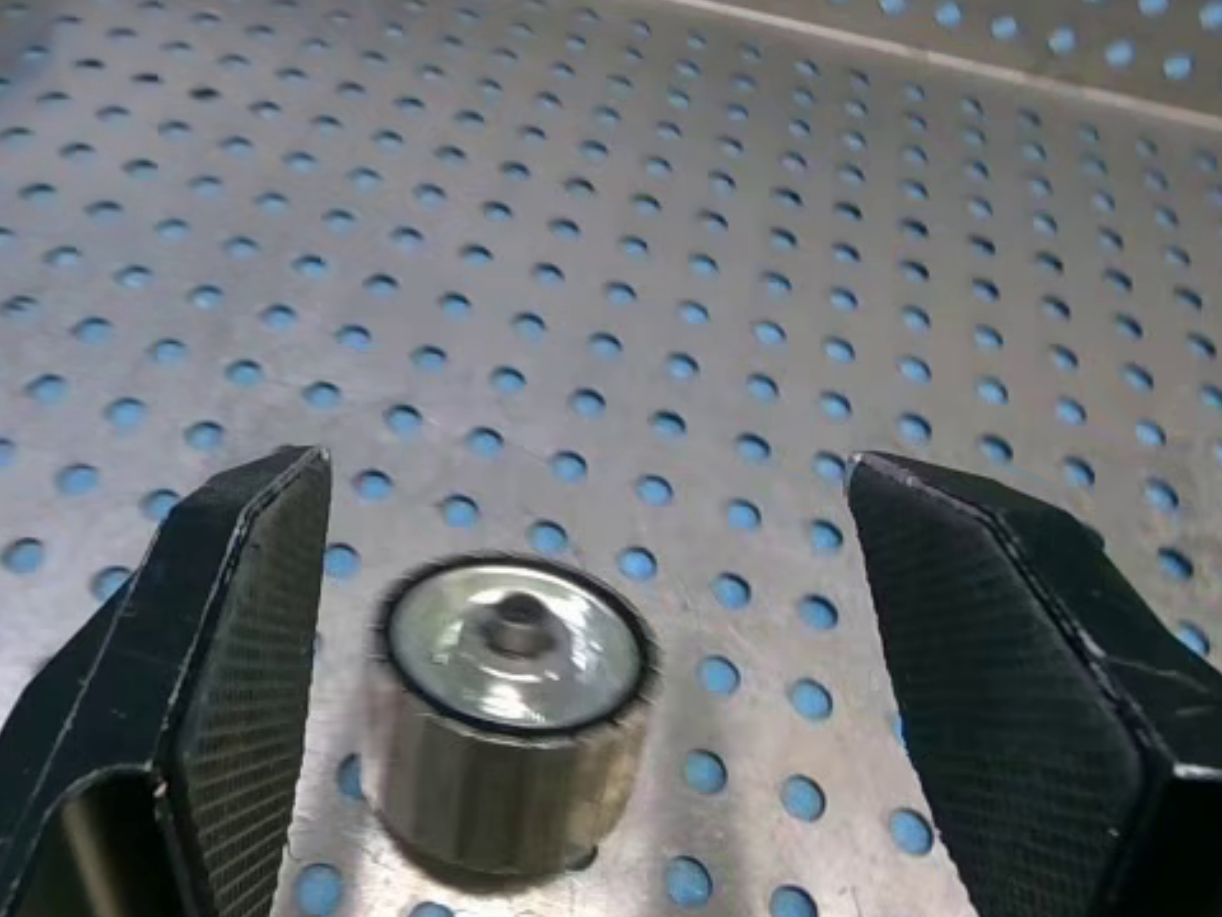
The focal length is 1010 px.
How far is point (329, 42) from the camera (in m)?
0.271
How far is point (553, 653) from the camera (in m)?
0.136
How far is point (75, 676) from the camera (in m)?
0.067
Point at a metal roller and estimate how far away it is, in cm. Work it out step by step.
Pixel: (515, 676)
Opposite edges: (472, 869), (534, 562)
Size in the image = √((534 - 472)² + (869 - 562)²) = 313 px
Physical size ≈ 4.2 cm
Depth = focal length × physical size / size in the image = 1010 × 4.2 / 313 = 13.6 cm
